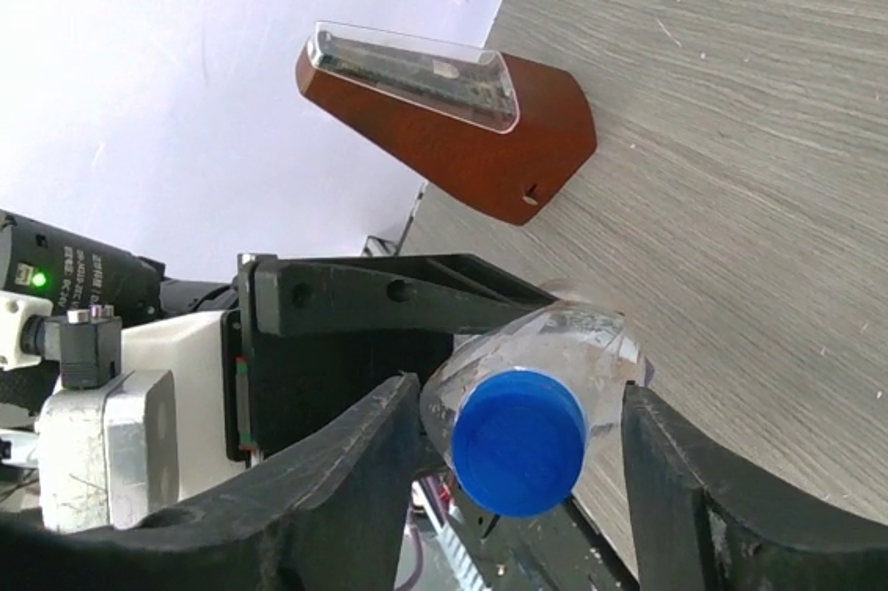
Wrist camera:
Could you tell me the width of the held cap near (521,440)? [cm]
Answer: Something like 2.9 centimetres.
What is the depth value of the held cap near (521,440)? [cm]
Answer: Approximately 14.5 centimetres.
